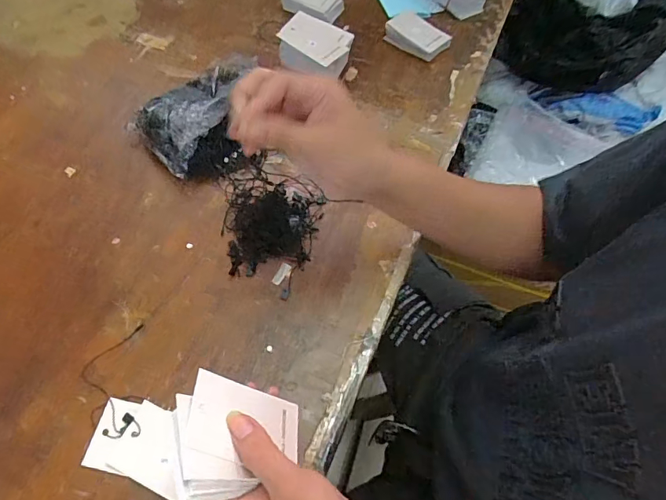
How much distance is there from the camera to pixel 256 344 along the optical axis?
391mm

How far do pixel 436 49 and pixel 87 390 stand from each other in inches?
23.02

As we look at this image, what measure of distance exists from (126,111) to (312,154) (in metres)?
0.33

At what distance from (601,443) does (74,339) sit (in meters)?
0.40

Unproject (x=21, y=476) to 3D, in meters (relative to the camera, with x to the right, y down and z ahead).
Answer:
(-0.236, 0.171, 0.323)

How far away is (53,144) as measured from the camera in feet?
1.57

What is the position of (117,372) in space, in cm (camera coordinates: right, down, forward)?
(-18.5, 10.4, 36.6)

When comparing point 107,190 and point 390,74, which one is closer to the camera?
point 107,190

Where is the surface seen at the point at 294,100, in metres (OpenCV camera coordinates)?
(-0.026, -0.100, 0.286)

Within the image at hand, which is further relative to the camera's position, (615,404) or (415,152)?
(415,152)

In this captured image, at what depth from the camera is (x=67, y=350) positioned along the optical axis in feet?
1.22

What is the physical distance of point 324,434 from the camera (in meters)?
0.36

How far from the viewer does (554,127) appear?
1.06m

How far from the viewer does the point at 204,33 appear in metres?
0.60

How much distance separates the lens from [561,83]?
3.709 feet

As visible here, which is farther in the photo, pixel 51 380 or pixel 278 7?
pixel 278 7

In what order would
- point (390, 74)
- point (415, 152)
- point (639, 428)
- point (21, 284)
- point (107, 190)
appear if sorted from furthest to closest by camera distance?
point (390, 74) > point (415, 152) > point (107, 190) > point (21, 284) > point (639, 428)

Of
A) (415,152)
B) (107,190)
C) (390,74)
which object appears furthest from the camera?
(390,74)

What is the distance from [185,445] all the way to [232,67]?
41.8 cm

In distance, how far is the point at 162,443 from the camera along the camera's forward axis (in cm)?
34.1

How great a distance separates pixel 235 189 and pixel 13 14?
0.45 metres

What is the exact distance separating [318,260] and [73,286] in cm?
23.6

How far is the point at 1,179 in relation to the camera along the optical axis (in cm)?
44.9
